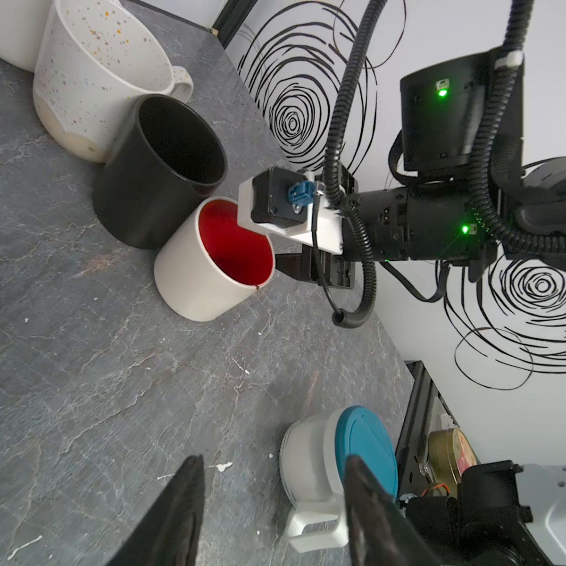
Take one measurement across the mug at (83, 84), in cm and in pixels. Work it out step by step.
Physical span ≈ 11.7 cm
Endpoints: (42, 123), (145, 27)
Span in the image = sqrt((145 - 42)^2 + (123 - 27)^2) = 141 px
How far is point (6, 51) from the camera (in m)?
0.26
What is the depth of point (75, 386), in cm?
21.7
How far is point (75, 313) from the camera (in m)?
0.23
